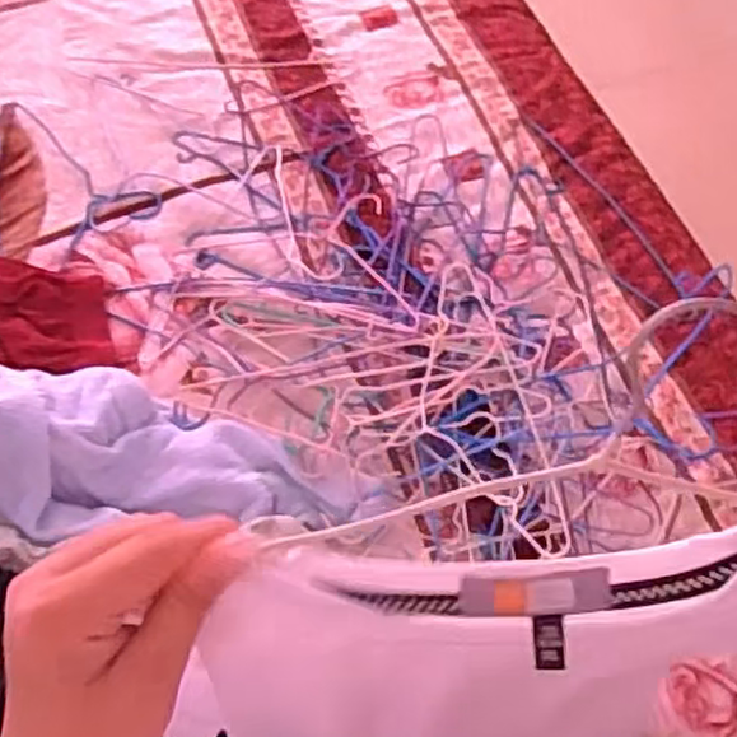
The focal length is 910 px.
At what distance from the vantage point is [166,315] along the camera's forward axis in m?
1.248

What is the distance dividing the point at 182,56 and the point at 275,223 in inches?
14.89

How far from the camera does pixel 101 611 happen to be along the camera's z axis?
311mm

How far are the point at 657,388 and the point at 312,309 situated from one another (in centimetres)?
46.5

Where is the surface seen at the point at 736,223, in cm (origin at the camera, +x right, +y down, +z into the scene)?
(85.9, -33.5, 206.6)

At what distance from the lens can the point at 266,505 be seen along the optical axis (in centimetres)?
106.2

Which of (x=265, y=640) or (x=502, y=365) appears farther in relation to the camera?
(x=502, y=365)

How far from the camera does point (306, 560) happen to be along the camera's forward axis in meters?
0.350

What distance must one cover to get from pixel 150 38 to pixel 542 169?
67.1 cm

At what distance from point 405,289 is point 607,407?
0.313m

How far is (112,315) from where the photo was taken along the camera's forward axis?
1.247m

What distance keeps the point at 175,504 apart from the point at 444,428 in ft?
1.069

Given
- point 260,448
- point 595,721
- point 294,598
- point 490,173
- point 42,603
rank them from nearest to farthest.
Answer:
point 42,603, point 294,598, point 595,721, point 260,448, point 490,173

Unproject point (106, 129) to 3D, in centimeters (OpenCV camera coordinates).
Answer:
(-38.6, -35.4, 142.6)

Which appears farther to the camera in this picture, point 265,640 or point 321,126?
point 321,126

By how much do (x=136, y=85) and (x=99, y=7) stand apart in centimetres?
19.8

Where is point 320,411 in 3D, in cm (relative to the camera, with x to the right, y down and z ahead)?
(-5.5, 5.5, 110.9)

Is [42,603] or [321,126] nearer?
[42,603]

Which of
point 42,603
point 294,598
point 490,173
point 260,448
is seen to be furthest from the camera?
point 490,173

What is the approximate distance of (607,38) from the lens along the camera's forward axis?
220.9cm

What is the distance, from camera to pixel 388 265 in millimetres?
1250

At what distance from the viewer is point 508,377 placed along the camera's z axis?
1.113 metres

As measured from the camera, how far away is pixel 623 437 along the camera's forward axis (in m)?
1.063
